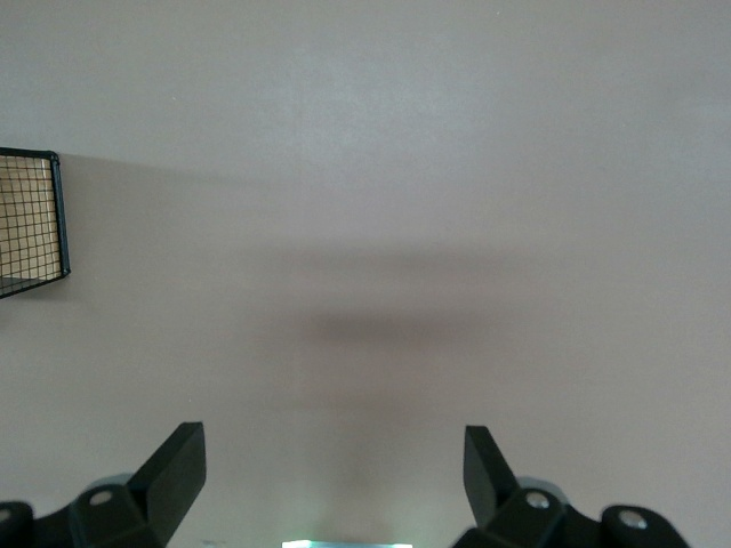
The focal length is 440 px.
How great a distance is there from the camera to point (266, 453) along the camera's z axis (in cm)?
62.5

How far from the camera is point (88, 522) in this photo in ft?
0.321

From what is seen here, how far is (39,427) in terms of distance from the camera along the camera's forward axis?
62.2 cm

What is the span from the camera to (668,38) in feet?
1.630

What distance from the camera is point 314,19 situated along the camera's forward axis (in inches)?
19.63

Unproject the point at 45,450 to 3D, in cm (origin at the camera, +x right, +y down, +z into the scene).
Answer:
(-46.5, 25.1, 63.0)

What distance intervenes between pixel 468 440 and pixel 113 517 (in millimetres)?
98

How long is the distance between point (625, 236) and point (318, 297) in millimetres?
394

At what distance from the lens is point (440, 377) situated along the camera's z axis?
0.594m

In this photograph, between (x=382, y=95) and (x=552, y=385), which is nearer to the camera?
(x=382, y=95)

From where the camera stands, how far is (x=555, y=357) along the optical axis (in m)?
0.586

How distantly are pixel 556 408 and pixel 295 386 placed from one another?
359mm

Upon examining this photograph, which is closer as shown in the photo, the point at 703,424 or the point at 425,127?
the point at 425,127

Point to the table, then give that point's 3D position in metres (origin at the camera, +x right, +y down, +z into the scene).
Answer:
[331, 452], at (-0.052, 0.250, 0.623)

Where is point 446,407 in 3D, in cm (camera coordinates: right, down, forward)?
(10.6, 18.0, 60.4)

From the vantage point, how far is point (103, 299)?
578mm

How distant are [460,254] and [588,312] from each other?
0.611 ft

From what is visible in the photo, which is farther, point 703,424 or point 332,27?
point 703,424
